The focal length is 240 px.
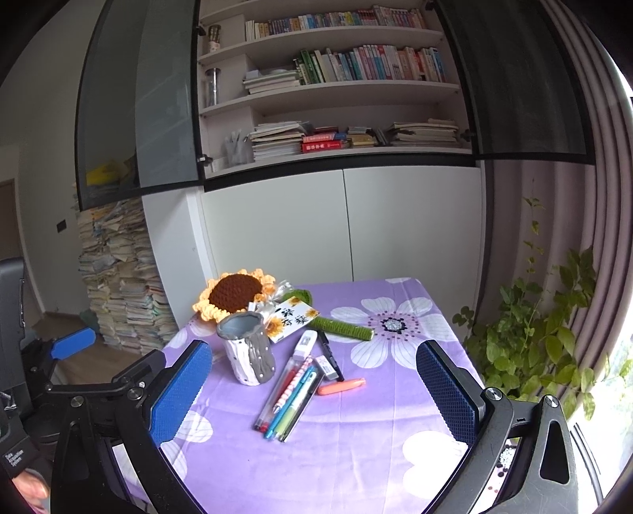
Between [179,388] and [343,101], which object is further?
[343,101]

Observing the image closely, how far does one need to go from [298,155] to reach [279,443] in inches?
30.80

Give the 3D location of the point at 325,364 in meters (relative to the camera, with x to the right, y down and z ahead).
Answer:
(0.017, 0.147, 0.361)

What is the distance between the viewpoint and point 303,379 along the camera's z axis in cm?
33.3

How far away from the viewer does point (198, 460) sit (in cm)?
20.7

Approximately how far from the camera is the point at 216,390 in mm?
330

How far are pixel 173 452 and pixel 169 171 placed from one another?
74.0cm

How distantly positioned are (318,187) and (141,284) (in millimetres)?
982

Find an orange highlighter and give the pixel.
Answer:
(341,386)

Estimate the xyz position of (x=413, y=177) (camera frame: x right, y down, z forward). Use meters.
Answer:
(0.333, -0.311, 0.729)

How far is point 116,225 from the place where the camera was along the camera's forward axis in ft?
2.978

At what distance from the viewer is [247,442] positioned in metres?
0.242

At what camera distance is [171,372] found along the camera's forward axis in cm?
7.8

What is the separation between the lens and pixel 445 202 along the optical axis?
74.6cm

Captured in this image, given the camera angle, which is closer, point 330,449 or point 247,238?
point 330,449

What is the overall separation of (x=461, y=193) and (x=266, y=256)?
2.454ft

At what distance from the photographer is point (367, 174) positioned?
2.437 ft

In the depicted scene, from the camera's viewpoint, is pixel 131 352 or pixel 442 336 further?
pixel 131 352

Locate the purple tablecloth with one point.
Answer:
(356, 455)
